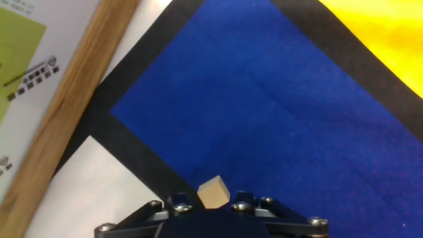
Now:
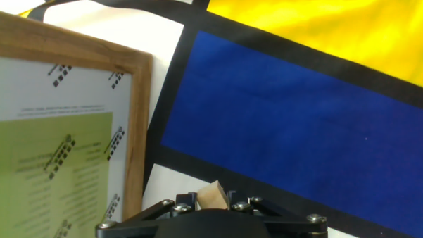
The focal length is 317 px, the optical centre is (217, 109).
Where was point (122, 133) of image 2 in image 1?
[53, 69]
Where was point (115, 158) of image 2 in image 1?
[24, 103]
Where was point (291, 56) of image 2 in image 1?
[350, 64]
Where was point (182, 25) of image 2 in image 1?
out of view
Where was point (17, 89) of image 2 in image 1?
out of view
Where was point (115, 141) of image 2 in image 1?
[34, 75]
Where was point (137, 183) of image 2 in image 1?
[52, 154]
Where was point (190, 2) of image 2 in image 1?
out of view
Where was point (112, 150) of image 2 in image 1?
[24, 88]
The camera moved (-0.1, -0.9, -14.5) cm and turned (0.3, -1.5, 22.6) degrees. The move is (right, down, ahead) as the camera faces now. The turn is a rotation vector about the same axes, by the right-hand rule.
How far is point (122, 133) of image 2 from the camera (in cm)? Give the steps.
In image 1: (53, 69)
Lens distortion: small
Corrected for the turn = (53, 69) rotated by (-0.3, 1.5, -22.6) degrees = (61, 135)
Disparity in x = 61 - 122 = -61 px
Pixels from centre = 61 - 217 = -156 px
Depth = (focal length * move right - pixels from centre * move ahead) / disparity = (317 * (-0.1) - (-156) * (-14.5)) / (-61) = (-31.7 - 2262) / (-61) = -2293.7 / (-61) = 37.6 cm
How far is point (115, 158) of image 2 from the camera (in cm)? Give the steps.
In image 1: (24, 103)
Lens distortion: small
Corrected for the turn = (24, 103) rotated by (-0.3, 1.5, -22.6) degrees = (47, 177)
Disparity in x = 47 - 115 = -68 px
Pixels from centre = 47 - 217 = -170 px
Depth = (focal length * move right - pixels from centre * move ahead) / disparity = (317 * (-0.1) - (-170) * (-14.5)) / (-68) = (-31.7 - 2465) / (-68) = -2496.7 / (-68) = 36.7 cm
